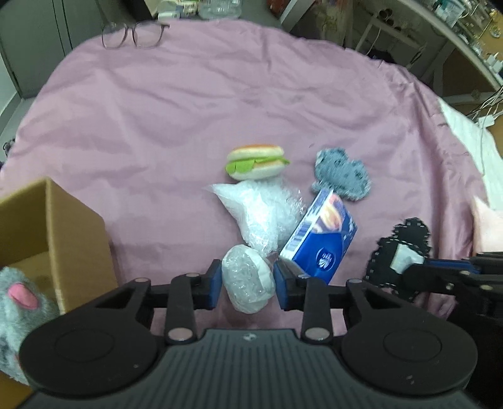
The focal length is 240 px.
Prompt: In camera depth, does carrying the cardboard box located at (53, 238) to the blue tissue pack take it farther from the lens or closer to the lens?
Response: Farther.

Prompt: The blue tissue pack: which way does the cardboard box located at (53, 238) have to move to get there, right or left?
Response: Right.

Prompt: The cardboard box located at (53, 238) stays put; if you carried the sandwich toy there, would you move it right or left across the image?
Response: Left.

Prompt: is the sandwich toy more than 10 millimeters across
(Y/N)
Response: Y.

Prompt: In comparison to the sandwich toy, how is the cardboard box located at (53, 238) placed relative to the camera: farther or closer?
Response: Closer.

